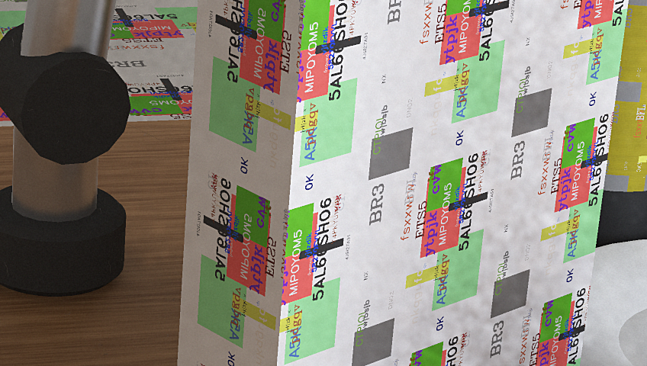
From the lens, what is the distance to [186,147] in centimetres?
128.8

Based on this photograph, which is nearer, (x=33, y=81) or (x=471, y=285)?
(x=471, y=285)

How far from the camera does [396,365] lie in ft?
3.033

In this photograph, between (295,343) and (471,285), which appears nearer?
(295,343)

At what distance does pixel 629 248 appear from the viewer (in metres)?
1.156

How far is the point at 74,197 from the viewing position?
108.9cm

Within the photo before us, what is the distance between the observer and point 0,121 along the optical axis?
350.4 centimetres

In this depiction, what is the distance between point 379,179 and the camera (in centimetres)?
87.7

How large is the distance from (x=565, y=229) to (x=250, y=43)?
0.203 m

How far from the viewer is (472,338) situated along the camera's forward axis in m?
0.955

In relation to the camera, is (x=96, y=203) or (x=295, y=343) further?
(x=96, y=203)

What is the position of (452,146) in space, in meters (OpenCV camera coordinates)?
(0.052, -0.015, 0.903)

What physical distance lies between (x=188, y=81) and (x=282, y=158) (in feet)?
9.539

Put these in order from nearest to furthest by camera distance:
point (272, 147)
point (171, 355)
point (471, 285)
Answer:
point (272, 147)
point (471, 285)
point (171, 355)

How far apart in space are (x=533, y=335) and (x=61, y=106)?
250 mm

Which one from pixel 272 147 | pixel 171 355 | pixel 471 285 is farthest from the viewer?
pixel 171 355

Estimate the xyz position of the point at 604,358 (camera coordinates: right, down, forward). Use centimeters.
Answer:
(13.2, 8.2, 105.2)

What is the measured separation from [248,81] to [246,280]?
0.081 m

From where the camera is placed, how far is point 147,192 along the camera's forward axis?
122.2cm

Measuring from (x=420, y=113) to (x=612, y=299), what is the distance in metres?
0.273

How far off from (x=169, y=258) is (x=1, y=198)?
93mm

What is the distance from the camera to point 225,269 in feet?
2.892

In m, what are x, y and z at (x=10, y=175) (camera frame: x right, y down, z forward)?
(-0.172, -0.004, 1.230)
